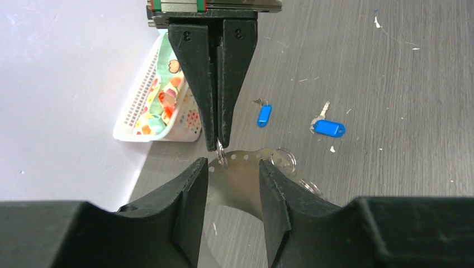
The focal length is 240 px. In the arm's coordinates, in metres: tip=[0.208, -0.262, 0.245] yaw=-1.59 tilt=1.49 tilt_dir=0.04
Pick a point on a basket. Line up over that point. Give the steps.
Basket: at (181, 130)
Spot straight below the gripper: (348, 231)
Error right in the picture: about -0.262 m
Error up in the picture: about 0.224 m
Picture right, in the arm's axes = (cos(yaw), sin(yaw)) = (cos(-1.59), sin(-1.59)) = (-0.019, -1.000)
Picture up, in the arm's axes = (-sin(yaw), cos(yaw)) = (1.000, -0.019)
Move = error right * picture right + error up * picture up = -0.262 * (-0.019, -1.000) + 0.224 * (1.000, -0.019) = (0.229, 0.258) m
Goal = tip + move = (0.208, -0.262) + (0.229, 0.258) = (0.437, -0.004) m
Length of the move = sqrt(0.229^2 + 0.258^2) = 0.345 m
Lined up before the move (within 0.02 m)? 0.345 >= 0.02, so no
